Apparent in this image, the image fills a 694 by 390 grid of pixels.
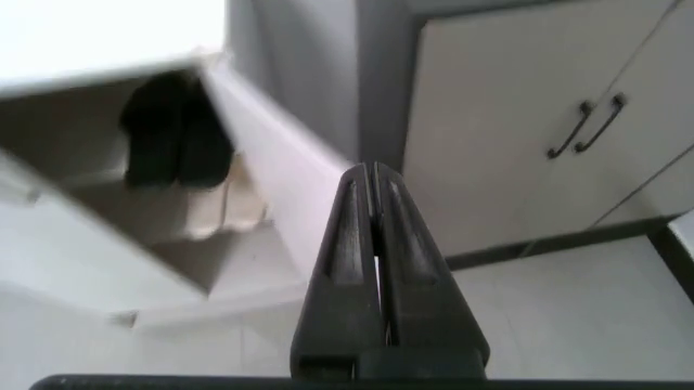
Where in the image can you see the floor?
(564, 314)

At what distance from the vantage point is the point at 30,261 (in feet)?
2.10

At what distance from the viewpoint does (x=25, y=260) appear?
2.073 ft
